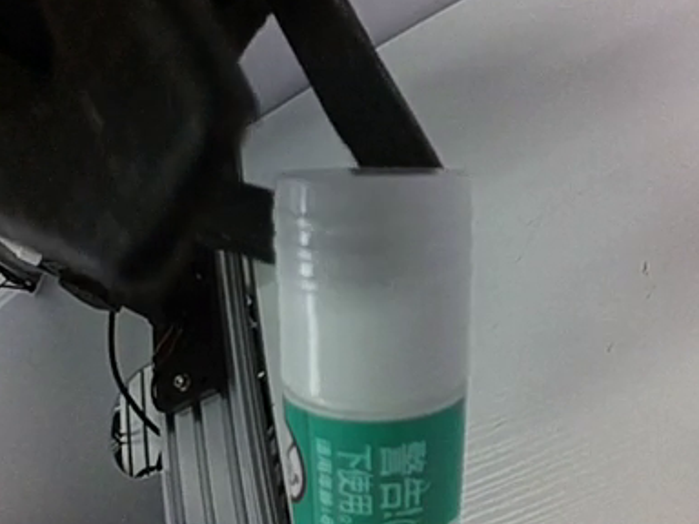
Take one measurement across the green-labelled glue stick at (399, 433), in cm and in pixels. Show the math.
Physical span: about 1.7 cm
Endpoints: (288, 433), (463, 433)
Span in the image = 463 - 288 = 175 px
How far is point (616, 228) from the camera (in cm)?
37.4
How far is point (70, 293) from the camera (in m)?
0.63
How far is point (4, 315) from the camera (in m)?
0.70
